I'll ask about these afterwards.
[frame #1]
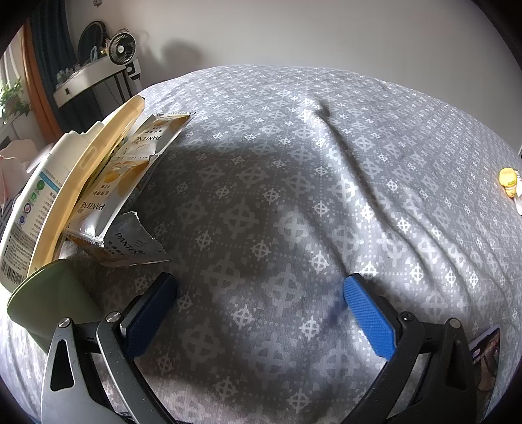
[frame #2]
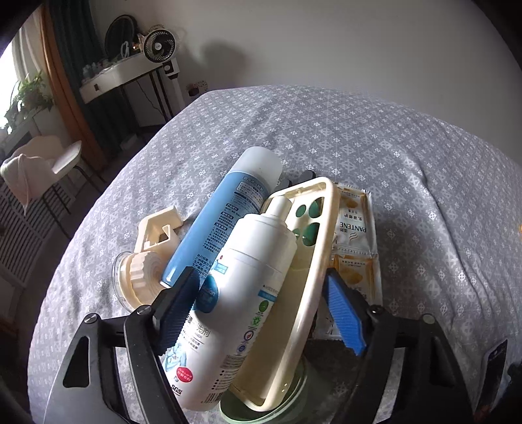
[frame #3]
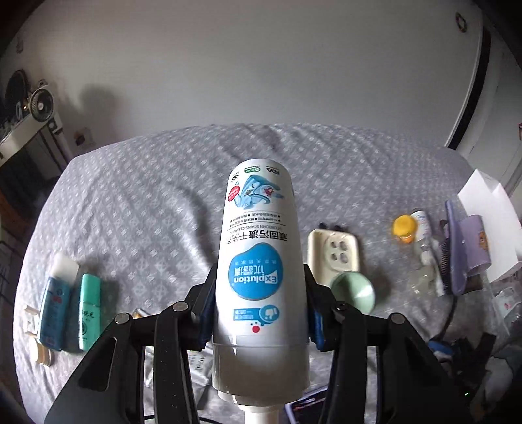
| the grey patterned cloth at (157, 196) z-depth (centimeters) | 34 |
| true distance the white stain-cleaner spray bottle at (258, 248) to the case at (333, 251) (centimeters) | 23 |
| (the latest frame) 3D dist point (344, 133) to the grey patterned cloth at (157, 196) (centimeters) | 48 |
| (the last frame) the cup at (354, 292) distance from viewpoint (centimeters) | 23 |
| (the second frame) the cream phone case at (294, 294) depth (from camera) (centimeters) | 12 |
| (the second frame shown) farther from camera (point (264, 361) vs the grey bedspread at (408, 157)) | grey bedspread at (408, 157) |
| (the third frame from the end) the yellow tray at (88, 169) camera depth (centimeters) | 8 |
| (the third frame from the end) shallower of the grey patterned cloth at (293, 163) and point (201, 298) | point (201, 298) |
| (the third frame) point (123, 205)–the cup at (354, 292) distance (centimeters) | 42 |
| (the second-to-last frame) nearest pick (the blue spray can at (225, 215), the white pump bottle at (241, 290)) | white pump bottle |
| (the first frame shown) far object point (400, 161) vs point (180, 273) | point (400, 161) |
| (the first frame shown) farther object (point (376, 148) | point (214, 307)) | point (376, 148) |
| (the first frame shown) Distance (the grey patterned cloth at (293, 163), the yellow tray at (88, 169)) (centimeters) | 15 |
